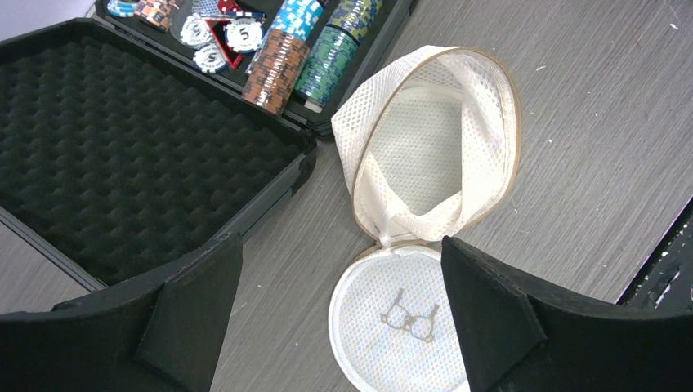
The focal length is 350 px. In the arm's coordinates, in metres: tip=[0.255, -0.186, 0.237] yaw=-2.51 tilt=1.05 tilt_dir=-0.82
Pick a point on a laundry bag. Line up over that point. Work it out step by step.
Laundry bag: pixel (426, 124)
Going straight down, the gripper lands at: (384, 250)
Gap right in the image ≈ 0.045 m
Gap up in the image ≈ 0.132 m
Image right, in the arm's axes = (cos(yaw), sin(yaw)) = (cos(-2.51), sin(-2.51)) = (-0.807, -0.590)
Image up, in the arm's axes = (-sin(yaw), cos(yaw)) = (0.590, -0.807)
Move = gap right × image right + gap up × image up = 0.045 × (-0.807, -0.590) + 0.132 × (0.590, -0.807) = (0.042, -0.133) m
Goal = tip + move = (0.255, -0.186) + (0.042, -0.133) = (0.297, -0.319) m
Distance to move = √(0.042² + (-0.133)²) = 0.139 m
Lined up before moving (within 0.02 m)? 0.139 ≥ 0.02, so no
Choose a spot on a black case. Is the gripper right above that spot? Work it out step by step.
Black case: pixel (150, 167)
Going straight down, the gripper lands at: (384, 250)
Gap right in the image ≈ -0.198 m
Gap up in the image ≈ 0.073 m
Image right, in the arm's axes = (cos(yaw), sin(yaw)) = (cos(-2.51), sin(-2.51)) = (-0.807, -0.590)
Image up, in the arm's axes = (-sin(yaw), cos(yaw)) = (0.590, -0.807)
Move = gap right × image right + gap up × image up = -0.198 × (-0.807, -0.590) + 0.073 × (0.590, -0.807) = (0.203, 0.058) m
Goal = tip + move = (0.255, -0.186) + (0.203, 0.058) = (0.458, -0.128) m
Distance to move = √(0.203² + 0.058²) = 0.211 m
Lined up (within 0.02 m)? 0.211 ≥ 0.02, so no
